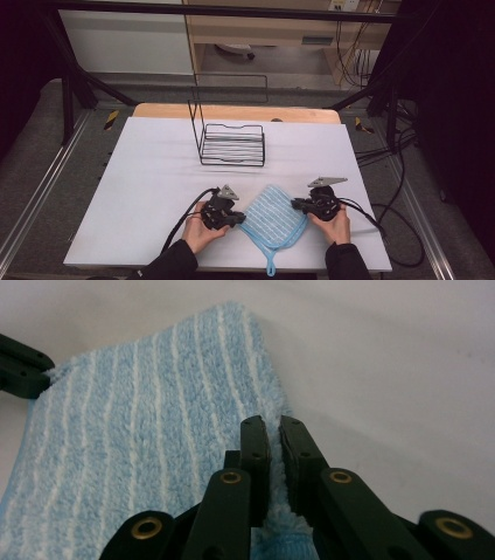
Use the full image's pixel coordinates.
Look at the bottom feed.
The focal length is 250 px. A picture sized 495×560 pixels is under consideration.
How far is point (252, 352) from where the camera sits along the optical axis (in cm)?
12.6

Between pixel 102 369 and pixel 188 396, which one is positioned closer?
pixel 188 396

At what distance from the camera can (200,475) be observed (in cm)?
9.8

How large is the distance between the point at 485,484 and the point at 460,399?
3.7 cm

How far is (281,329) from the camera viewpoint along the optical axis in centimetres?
15.2

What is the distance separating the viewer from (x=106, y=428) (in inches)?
5.15

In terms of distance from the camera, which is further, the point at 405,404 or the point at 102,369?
the point at 102,369

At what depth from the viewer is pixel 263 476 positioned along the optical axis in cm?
7.6

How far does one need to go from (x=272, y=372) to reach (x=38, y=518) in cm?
12.4

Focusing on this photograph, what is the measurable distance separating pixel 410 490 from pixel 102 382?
0.168 m

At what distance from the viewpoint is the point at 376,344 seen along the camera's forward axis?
0.133m

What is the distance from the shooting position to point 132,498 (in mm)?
103

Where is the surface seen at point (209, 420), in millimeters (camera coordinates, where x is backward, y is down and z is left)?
(-114, 0, 17)

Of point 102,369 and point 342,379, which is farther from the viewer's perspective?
point 102,369

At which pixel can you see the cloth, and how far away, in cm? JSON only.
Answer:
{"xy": [145, 425], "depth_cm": 12.4}

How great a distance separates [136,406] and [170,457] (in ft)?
0.140

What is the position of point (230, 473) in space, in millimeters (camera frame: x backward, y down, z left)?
(-69, 15, 4)

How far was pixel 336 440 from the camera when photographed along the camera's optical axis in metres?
0.117
